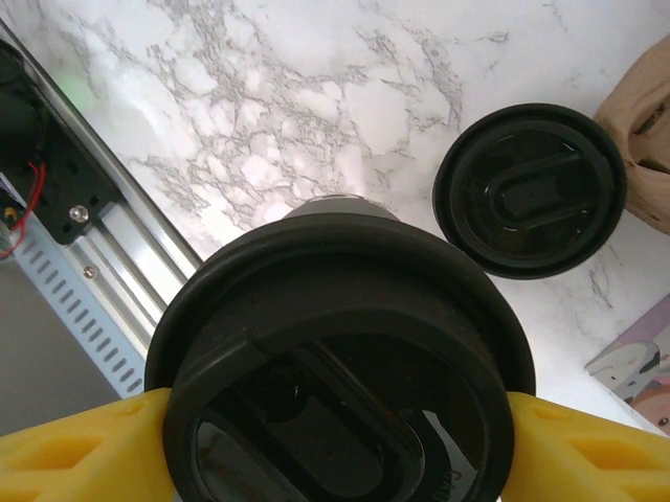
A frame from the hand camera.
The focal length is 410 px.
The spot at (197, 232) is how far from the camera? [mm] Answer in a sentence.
The distance from the camera to the spot at (197, 232) is 333mm.

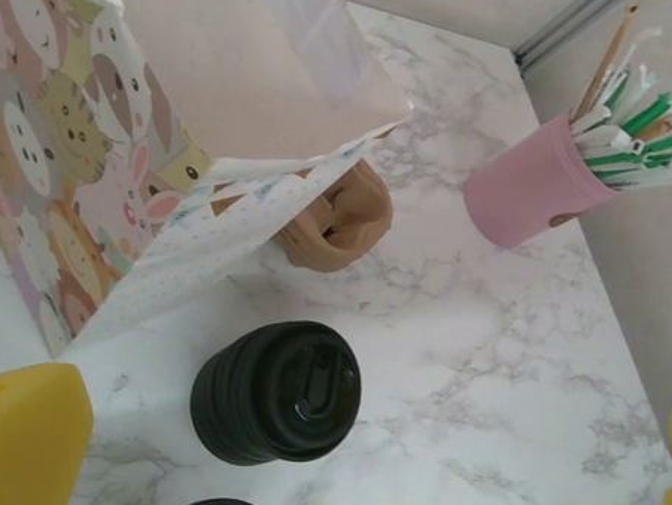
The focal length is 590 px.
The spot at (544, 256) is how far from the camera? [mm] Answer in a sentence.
The distance from the camera to the spot at (544, 256) is 738mm.

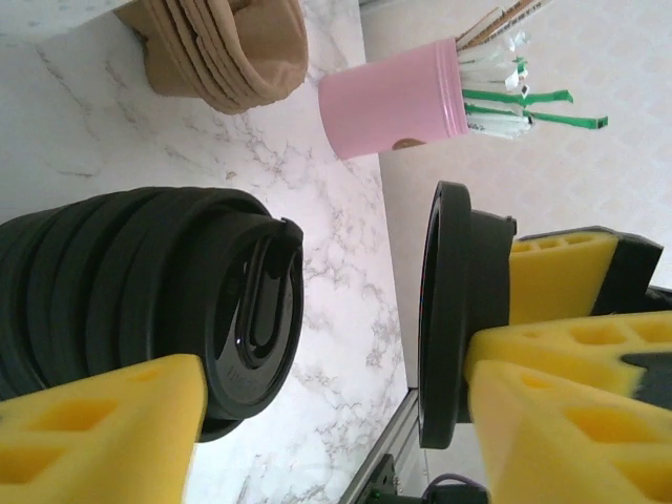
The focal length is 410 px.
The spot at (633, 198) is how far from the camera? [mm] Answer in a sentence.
The distance from the camera to the spot at (633, 198) is 608mm.

